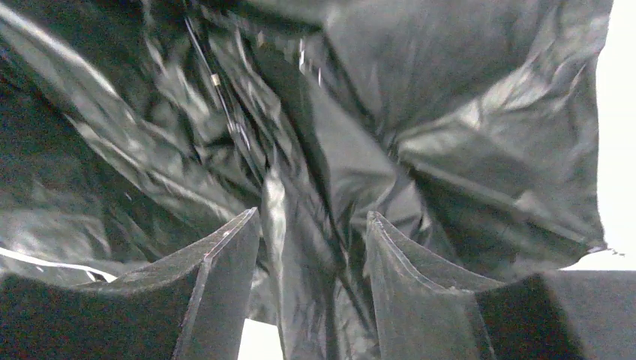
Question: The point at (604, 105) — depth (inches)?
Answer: 10.1 inches.

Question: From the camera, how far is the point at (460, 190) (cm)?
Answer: 25.4 centimeters.

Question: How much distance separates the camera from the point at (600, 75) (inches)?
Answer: 9.9 inches.

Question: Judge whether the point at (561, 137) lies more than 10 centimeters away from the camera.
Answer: Yes.

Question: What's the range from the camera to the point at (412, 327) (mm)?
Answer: 73 millimeters.

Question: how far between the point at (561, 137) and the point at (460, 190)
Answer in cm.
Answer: 9.3 centimeters.

